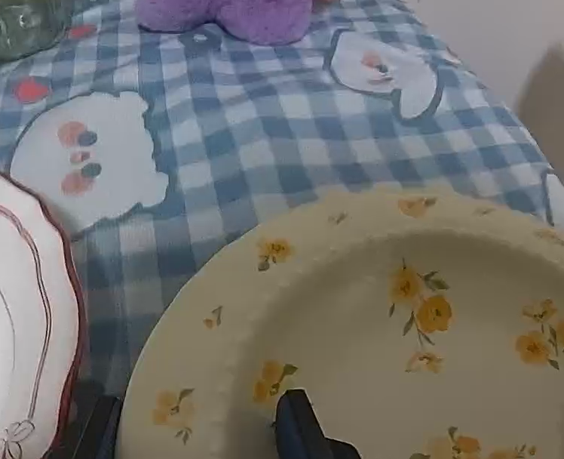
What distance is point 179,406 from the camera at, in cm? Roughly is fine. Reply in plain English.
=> The estimated depth of point 179,406 from the camera is 10 cm.
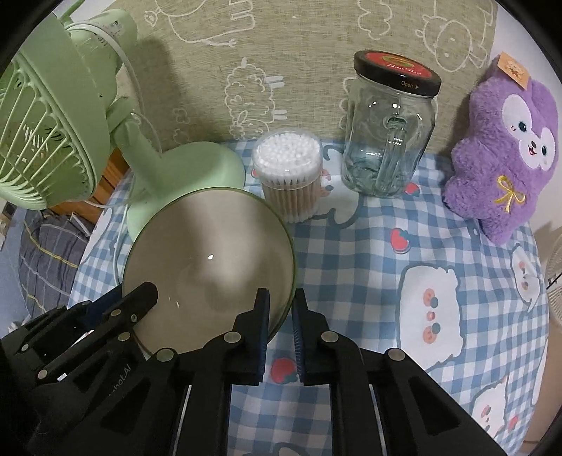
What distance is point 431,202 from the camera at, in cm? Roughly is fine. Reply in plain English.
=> The estimated depth of point 431,202 from the camera is 20 cm.
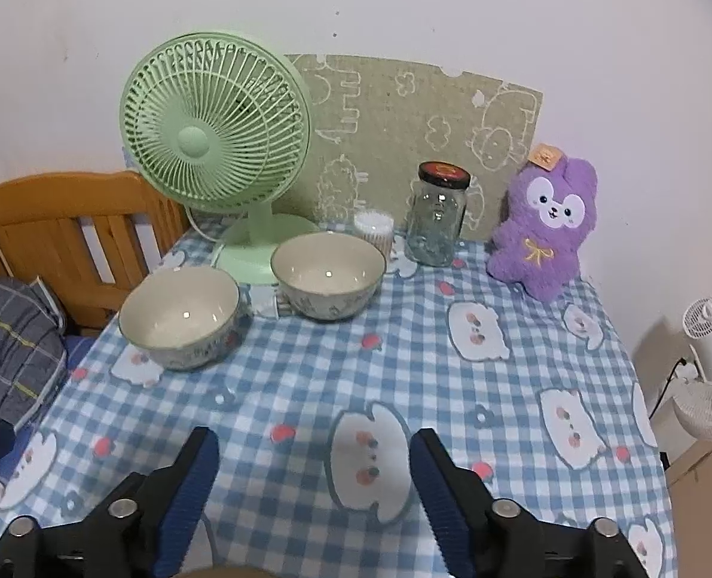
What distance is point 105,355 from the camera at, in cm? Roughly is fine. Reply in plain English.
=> The estimated depth of point 105,355 from the camera is 35 cm.
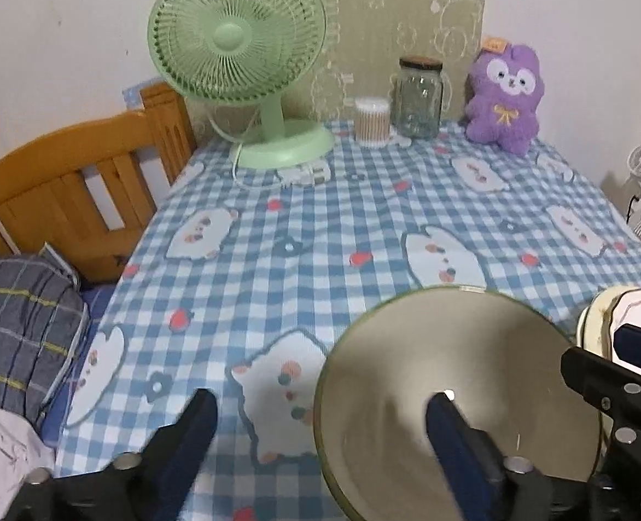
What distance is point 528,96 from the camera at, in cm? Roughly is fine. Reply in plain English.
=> The estimated depth of point 528,96 from the camera is 45 cm.
